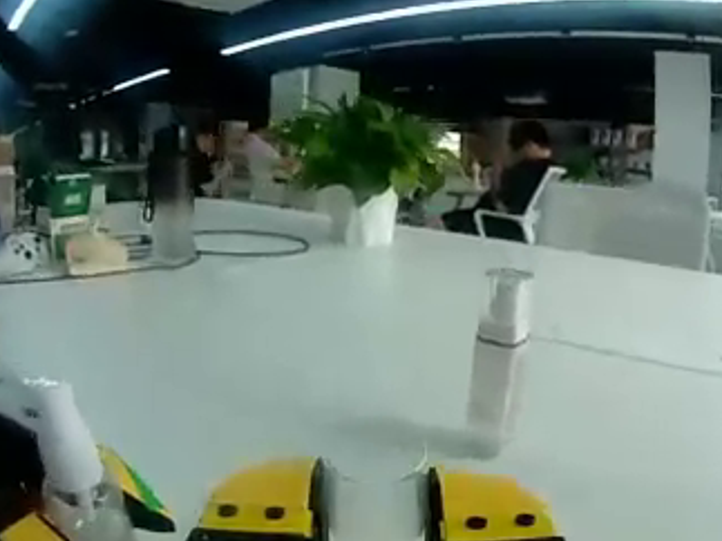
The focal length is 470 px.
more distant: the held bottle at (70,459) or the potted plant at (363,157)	the potted plant
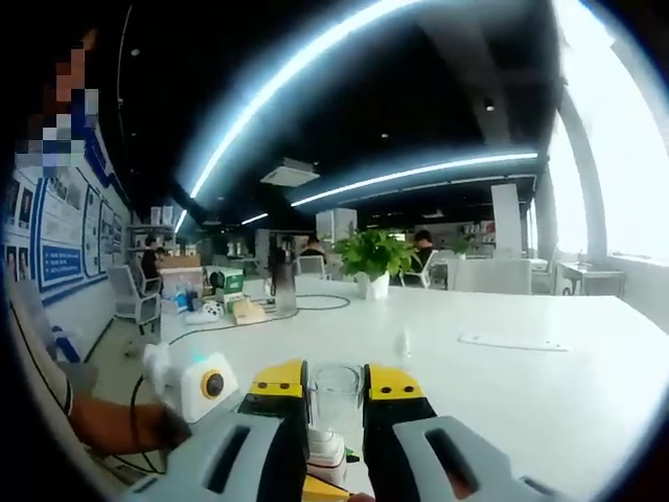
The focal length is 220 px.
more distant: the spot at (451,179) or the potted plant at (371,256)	the spot at (451,179)
